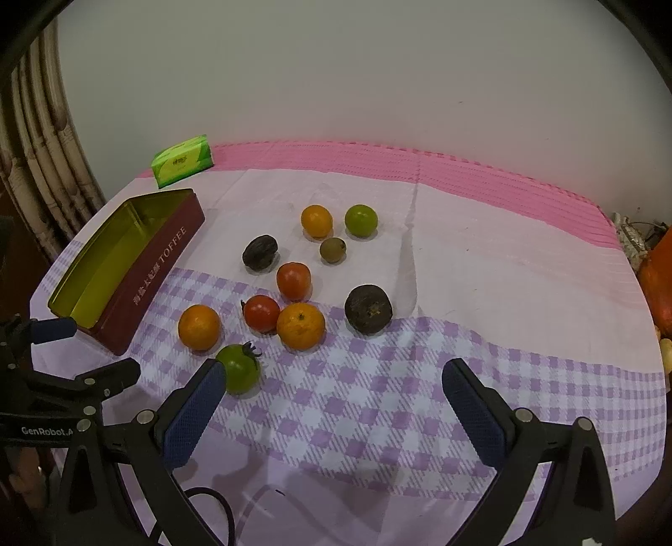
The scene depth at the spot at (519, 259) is 10 inches.
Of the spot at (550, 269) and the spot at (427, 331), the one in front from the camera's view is the spot at (427, 331).
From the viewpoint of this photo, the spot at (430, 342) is 7 inches away.
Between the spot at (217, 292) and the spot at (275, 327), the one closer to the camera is the spot at (275, 327).
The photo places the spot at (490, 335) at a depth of 8 inches.
